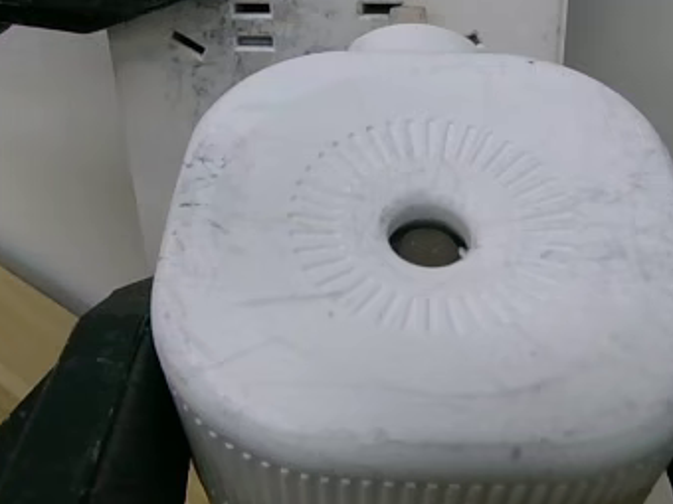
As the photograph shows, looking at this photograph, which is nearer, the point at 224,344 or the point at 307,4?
the point at 224,344

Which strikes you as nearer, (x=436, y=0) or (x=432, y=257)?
(x=432, y=257)

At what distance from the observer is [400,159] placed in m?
0.083

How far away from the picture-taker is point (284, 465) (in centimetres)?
6.6

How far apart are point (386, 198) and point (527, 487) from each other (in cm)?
3.1

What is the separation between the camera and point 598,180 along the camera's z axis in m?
0.080

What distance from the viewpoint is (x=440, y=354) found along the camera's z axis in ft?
0.223

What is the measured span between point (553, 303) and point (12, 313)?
41.5 centimetres

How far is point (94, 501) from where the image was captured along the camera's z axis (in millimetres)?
62

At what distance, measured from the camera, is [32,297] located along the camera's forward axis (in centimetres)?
44.3

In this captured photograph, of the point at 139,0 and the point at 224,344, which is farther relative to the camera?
the point at 139,0

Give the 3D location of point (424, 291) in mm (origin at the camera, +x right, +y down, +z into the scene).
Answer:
(8, 4, 73)

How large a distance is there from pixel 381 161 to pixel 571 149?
21 mm

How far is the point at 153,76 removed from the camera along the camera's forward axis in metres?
0.167

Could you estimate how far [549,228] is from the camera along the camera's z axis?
7.7 cm

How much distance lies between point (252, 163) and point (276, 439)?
31mm

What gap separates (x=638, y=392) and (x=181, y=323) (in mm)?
41

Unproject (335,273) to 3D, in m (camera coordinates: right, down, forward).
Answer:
(0.000, 0.002, 0.074)

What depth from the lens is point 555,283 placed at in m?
0.073

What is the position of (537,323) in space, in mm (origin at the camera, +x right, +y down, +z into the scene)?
(18, 6, 70)

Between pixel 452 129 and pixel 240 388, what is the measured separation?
0.038 m
